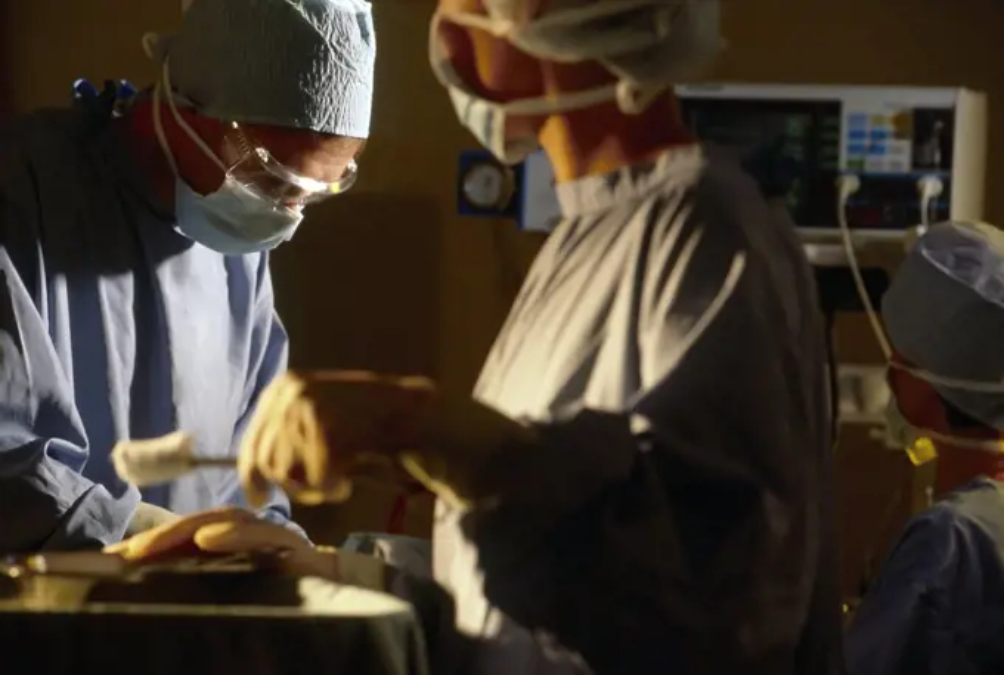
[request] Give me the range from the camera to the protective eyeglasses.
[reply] 238 centimetres
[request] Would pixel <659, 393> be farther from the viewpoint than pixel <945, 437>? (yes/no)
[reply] no
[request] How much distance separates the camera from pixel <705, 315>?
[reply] 174 centimetres
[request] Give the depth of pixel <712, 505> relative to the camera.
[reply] 172 centimetres
